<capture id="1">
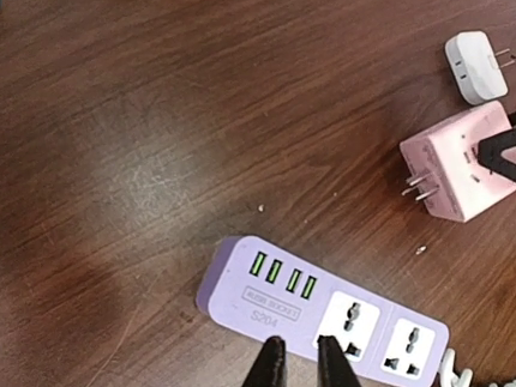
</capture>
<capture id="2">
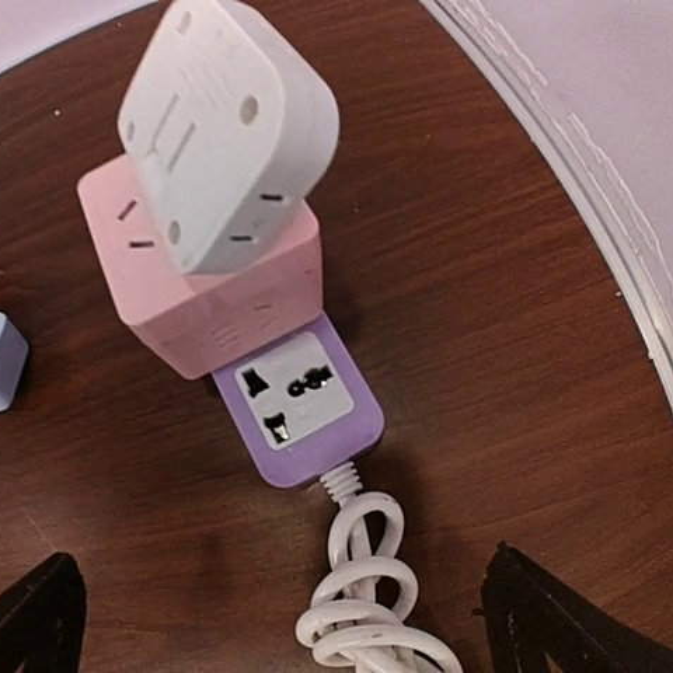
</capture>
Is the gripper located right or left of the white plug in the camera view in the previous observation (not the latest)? Left.
